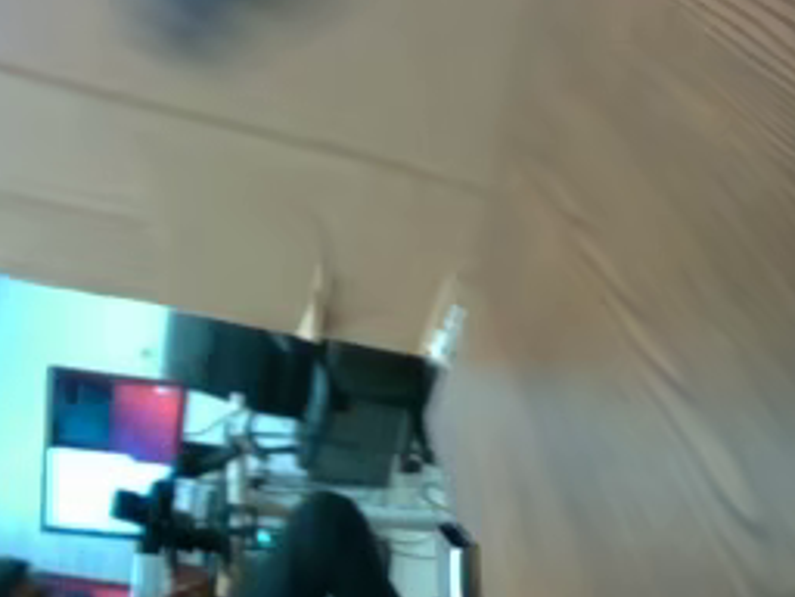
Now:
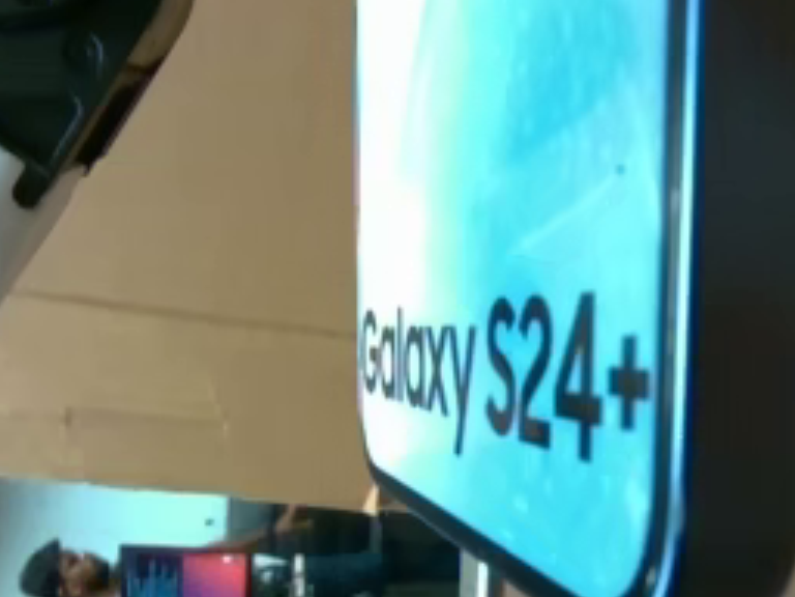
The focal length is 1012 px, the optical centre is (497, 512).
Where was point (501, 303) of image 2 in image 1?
moved
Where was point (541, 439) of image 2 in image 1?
moved
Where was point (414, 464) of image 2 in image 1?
moved
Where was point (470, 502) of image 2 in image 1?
moved
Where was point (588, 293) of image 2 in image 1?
moved
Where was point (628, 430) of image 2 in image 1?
moved
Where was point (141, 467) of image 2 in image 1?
[62, 266]
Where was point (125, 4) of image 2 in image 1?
moved
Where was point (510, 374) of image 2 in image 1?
moved
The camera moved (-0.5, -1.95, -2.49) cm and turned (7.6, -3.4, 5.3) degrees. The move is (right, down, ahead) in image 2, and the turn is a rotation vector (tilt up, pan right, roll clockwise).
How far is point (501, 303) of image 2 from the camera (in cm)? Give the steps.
Match in image 1: it moved, so can't triangulate
Estimated depth ≈ 6.5 cm
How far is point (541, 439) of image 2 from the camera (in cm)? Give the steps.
Match in image 1: it moved, so can't triangulate
Estimated depth ≈ 6.0 cm
